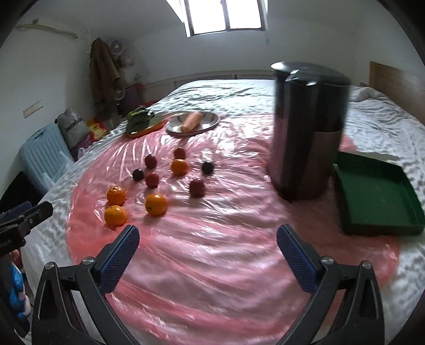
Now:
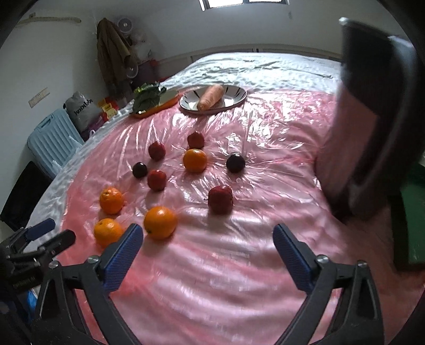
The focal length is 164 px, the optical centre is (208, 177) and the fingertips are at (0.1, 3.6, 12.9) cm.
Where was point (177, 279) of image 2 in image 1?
[169, 235]
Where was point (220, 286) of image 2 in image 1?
[199, 235]
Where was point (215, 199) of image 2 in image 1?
[193, 188]
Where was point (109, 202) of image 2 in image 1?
[115, 195]
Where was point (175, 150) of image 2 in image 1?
[164, 161]
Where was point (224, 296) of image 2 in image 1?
[201, 241]
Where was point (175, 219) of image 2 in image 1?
[166, 202]
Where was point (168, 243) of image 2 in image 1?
[162, 217]
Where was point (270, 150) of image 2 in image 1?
[232, 158]
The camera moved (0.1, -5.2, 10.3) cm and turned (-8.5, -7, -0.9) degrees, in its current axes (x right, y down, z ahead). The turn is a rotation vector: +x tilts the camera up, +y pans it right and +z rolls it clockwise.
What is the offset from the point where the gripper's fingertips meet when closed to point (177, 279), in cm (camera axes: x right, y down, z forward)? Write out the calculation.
In image 1: (169, 235)
Lens distortion: too large to triangulate
Depth: about 13.9 cm
Right of the camera: about -3.1 cm
Down from the camera: about 10.2 cm
From the fingertips = (right, down, depth) - fingertips = (-3.1, 10.2, 13.9) - (0.1, 3.6, 12.9) = (-3.2, 6.6, 1.0) cm
Would closing now pinch that exact spot? no
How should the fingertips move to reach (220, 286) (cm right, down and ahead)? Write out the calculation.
In image 1: (199, 235)
Lens distortion: too large to triangulate
Depth: about 12.8 cm
Right of the camera: about 1.2 cm
Down from the camera: about 10.1 cm
From the fingertips = (right, down, depth) - fingertips = (1.2, 10.1, 12.8) - (0.1, 3.6, 12.9) = (1.1, 6.5, -0.1) cm
Would closing now pinch that exact spot? no
